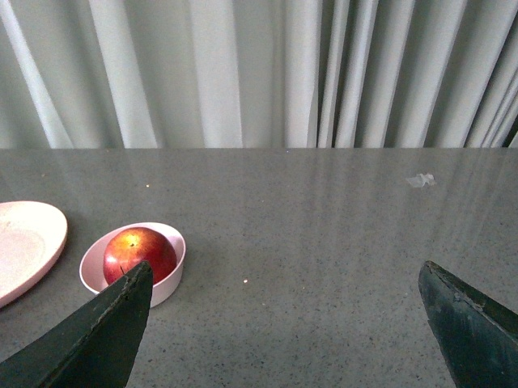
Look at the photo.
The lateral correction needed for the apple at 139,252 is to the left.
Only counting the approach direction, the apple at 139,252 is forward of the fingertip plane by 0.19 m.
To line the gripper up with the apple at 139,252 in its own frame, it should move 0.14 m to the left and 0.15 m down.
